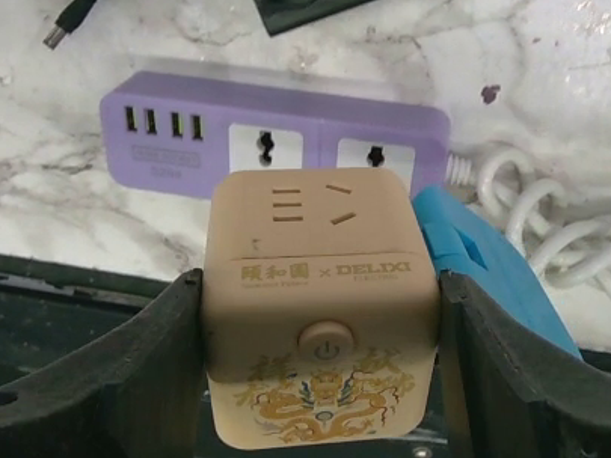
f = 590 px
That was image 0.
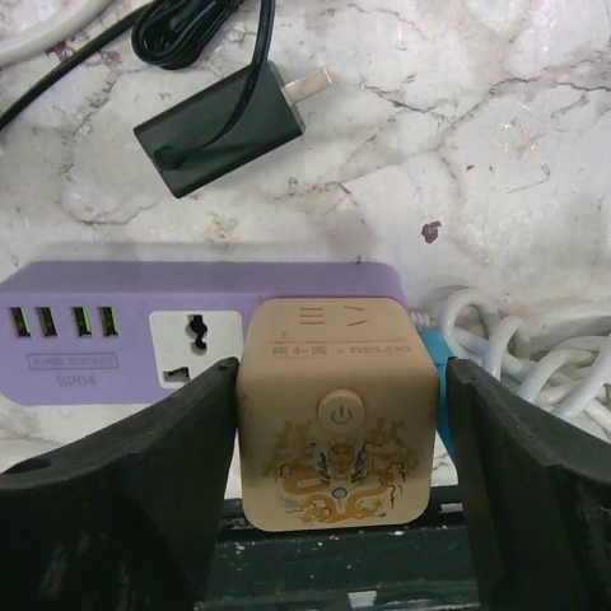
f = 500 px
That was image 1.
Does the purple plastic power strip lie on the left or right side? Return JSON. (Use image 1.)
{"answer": "left"}
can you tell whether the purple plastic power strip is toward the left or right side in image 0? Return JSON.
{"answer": "left"}
